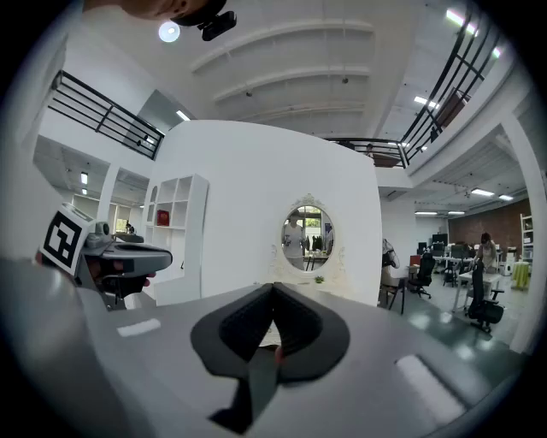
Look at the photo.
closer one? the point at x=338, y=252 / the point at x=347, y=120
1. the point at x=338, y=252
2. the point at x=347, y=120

1

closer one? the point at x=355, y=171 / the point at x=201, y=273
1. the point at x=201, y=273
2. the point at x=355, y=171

2

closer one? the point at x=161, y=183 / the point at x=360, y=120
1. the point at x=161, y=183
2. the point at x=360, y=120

1

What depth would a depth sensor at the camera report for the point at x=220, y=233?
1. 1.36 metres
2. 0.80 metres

1

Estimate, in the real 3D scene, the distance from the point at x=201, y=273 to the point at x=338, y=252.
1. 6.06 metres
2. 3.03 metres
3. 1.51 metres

3

